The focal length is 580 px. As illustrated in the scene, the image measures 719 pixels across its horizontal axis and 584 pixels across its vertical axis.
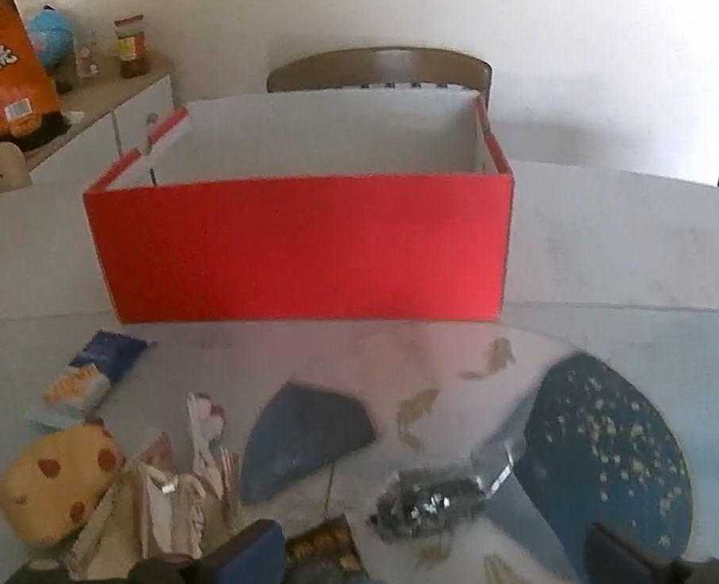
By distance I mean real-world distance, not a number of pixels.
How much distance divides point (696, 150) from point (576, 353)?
3.774ft

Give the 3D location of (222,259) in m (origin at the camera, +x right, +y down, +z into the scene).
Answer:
(-0.090, -0.023, 0.382)

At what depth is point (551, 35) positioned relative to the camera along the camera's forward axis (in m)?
1.131

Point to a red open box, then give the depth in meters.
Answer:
[309, 245], 0.372 meters

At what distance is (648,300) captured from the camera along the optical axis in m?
0.413

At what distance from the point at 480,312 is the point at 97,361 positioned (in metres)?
0.259

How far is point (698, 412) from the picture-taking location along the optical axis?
31.2 cm

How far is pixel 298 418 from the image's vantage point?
329mm

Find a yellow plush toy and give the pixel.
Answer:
(55, 484)

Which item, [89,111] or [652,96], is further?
[652,96]

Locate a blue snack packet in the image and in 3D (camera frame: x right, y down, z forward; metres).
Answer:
(90,381), at (-0.172, 0.050, 0.346)

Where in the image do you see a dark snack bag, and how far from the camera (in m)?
(336, 583), 0.204 m

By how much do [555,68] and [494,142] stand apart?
0.918 meters

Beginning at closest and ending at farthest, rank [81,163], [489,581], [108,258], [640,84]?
1. [489,581]
2. [108,258]
3. [81,163]
4. [640,84]

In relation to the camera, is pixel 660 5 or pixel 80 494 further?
pixel 660 5

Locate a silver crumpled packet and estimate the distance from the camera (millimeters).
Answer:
[435,498], 231 millimeters

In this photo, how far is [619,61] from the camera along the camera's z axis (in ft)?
3.743

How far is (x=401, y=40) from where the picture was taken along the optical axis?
1175 millimetres

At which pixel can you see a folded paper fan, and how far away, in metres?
(173, 484), 0.243 metres

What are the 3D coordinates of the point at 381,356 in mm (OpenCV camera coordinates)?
(14, 41, 371)

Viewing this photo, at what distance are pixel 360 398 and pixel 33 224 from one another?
48.6cm

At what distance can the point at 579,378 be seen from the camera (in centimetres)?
34.4

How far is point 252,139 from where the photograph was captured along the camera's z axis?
21.43 inches
